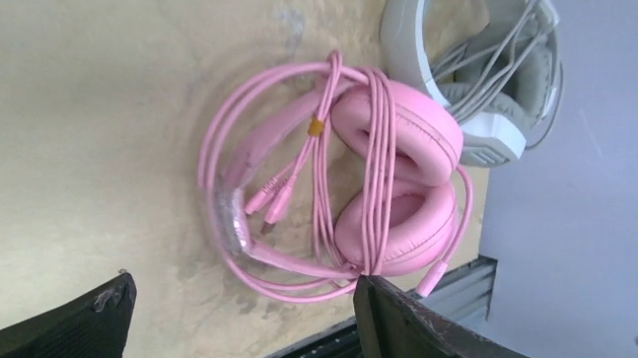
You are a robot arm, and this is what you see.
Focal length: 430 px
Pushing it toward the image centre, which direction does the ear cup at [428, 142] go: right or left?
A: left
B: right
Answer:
A: left
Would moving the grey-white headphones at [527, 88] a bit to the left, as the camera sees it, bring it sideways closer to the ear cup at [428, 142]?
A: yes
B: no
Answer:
A: yes
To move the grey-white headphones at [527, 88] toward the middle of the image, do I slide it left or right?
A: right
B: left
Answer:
B: left
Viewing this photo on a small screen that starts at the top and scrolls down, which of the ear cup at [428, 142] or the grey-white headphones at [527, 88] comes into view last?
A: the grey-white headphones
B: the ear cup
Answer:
B: the ear cup
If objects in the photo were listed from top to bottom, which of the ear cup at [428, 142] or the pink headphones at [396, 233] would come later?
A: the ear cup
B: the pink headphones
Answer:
B: the pink headphones
